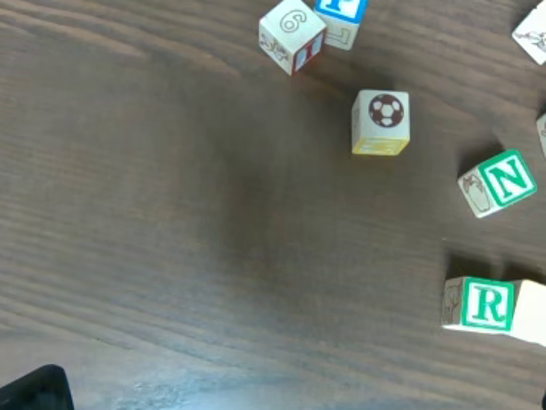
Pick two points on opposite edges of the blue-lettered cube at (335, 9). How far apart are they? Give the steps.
Actual size: about 3.0 cm
Edge pixels: (315, 3), (362, 18)
Size in pixels = sqrt((362 - 315)^2 + (18 - 3)^2) = 49 px
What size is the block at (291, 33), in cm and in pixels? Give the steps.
Actual size: about 3.7 cm
Edge pixels: (270, 55), (313, 12)
Size in pixels = sqrt((313 - 270)^2 + (55 - 12)^2) = 61 px
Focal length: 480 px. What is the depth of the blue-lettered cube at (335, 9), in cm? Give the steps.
Distance = focal length * actual size / size in pixels = 480 * 3.0 / 49 = 29.4 cm
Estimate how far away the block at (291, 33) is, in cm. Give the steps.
Distance = focal length * actual size / size in pixels = 480 * 3.7 / 61 = 29.1 cm
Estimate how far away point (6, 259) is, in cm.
28.0
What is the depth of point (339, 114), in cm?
31.4
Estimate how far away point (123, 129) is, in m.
0.300
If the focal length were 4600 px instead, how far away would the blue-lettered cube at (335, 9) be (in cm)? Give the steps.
Distance = focal length * actual size / size in pixels = 4600 * 3.0 / 49 = 281.6 cm
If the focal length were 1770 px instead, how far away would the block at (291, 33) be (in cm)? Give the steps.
Distance = focal length * actual size / size in pixels = 1770 * 3.7 / 61 = 107.4 cm
